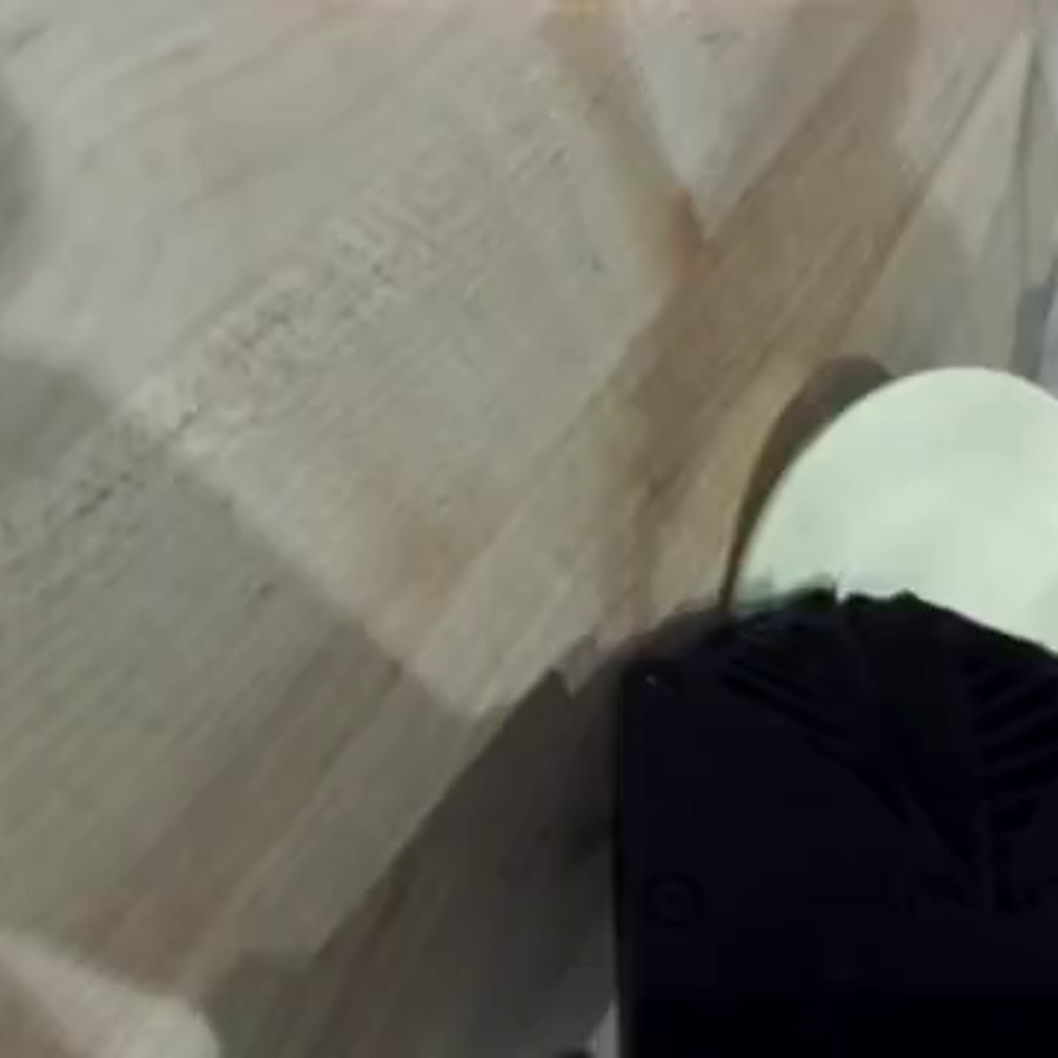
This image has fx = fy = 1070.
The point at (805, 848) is 54 mm above the work surface.
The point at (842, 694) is 44 mm above the work surface.
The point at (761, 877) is 52 mm above the work surface.
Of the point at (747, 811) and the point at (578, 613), the point at (578, 613) is lower.
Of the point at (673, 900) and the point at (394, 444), the point at (673, 900) is higher.
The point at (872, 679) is 46 mm above the work surface.
